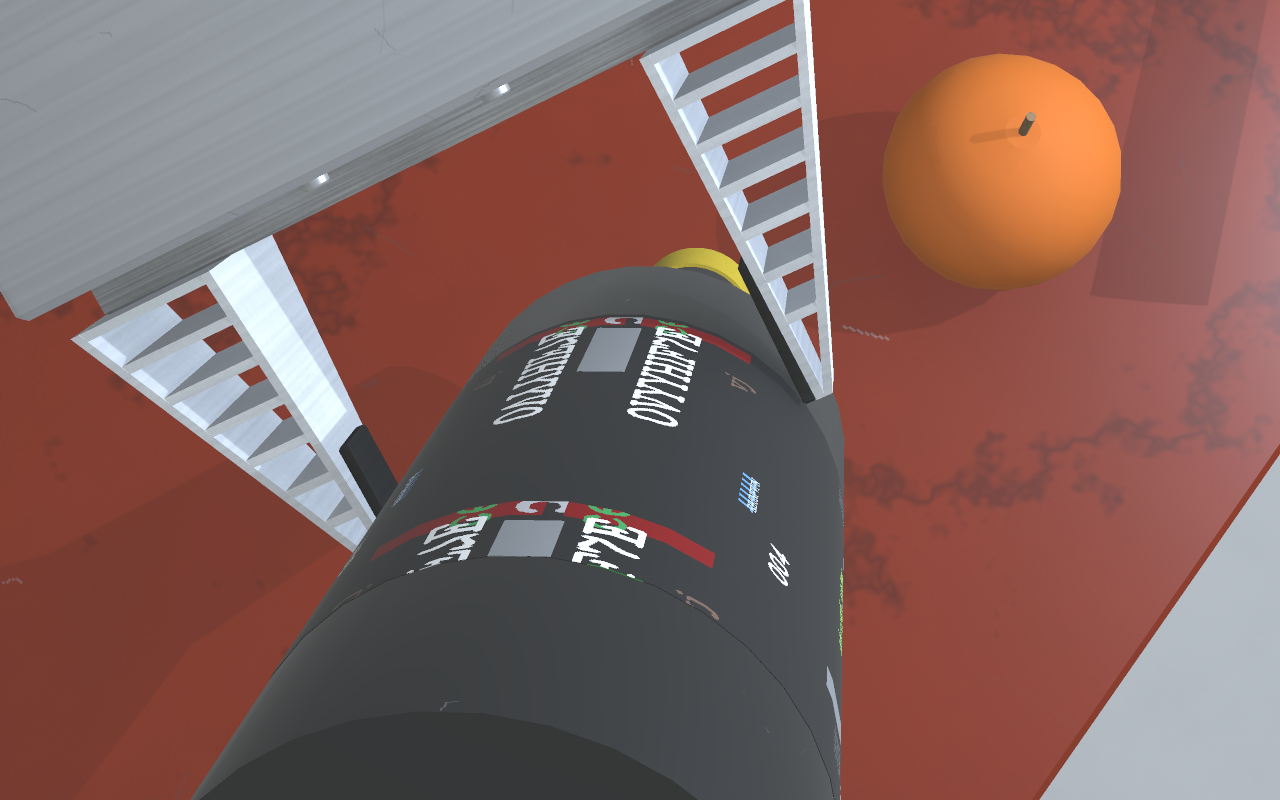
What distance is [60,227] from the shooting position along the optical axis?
0.31m

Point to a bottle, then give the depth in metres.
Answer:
[585, 576], 0.219 metres

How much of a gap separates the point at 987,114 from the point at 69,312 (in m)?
0.26

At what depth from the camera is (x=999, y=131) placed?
49.4 cm

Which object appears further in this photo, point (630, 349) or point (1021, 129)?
point (1021, 129)

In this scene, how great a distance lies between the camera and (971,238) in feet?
1.64

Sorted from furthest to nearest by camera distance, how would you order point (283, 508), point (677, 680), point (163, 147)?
point (283, 508) > point (163, 147) > point (677, 680)

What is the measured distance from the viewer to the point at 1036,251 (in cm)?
50.2

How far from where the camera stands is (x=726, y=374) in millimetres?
308

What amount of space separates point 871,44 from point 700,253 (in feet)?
0.42

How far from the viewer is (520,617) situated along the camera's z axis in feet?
0.68

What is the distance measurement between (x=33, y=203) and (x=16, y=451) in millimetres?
239

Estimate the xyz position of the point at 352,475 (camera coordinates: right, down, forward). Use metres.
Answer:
(-0.051, 0.013, 0.336)

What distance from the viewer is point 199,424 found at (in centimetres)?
32.9

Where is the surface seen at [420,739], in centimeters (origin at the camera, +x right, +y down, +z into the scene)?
(-2.2, 3.4, 18.6)

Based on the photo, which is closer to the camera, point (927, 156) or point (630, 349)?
point (630, 349)

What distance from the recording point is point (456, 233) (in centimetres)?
54.9

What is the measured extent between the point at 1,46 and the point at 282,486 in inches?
3.46
